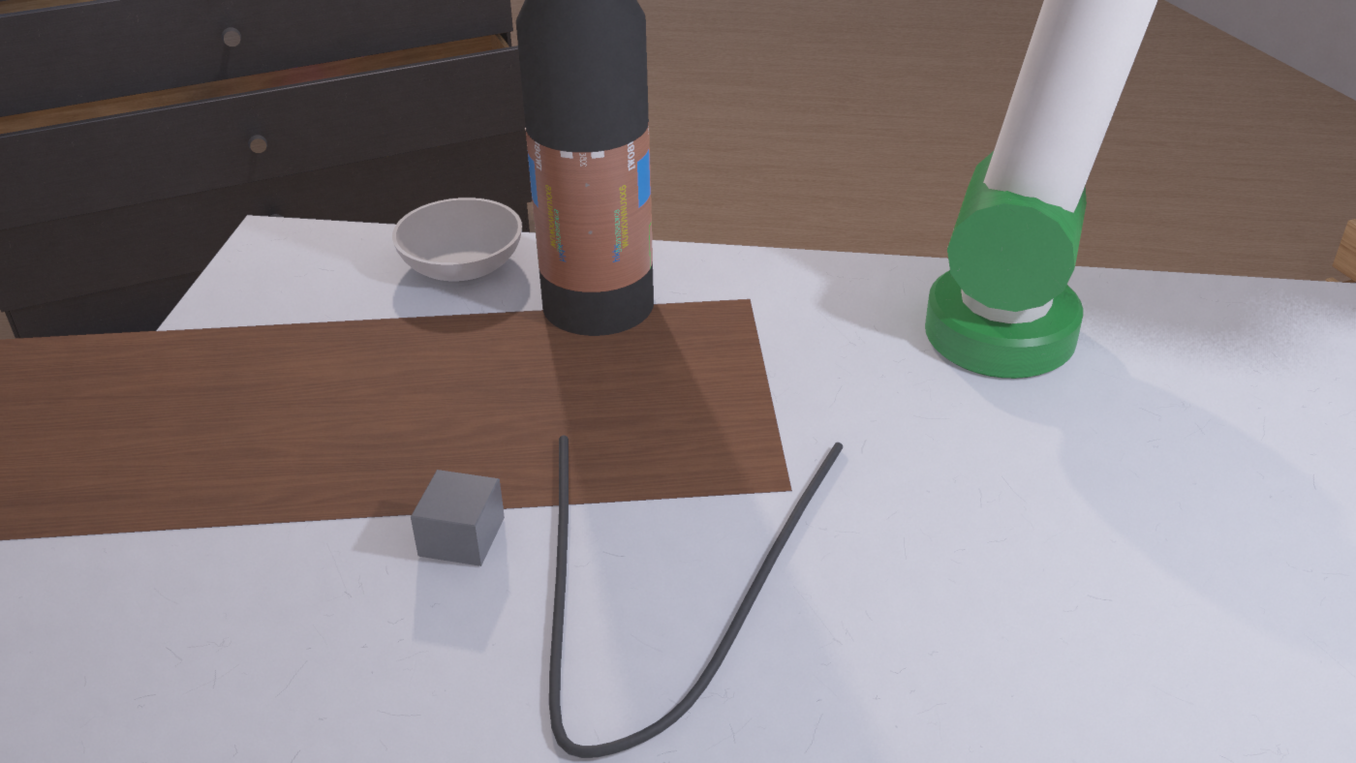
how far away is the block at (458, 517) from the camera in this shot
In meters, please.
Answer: 0.772 m
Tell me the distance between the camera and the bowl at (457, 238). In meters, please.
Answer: 1.083 m
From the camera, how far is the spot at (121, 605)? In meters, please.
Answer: 0.767 m
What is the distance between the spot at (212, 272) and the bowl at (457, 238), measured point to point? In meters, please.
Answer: 0.201 m
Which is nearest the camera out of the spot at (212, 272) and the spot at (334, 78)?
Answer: The spot at (212, 272)
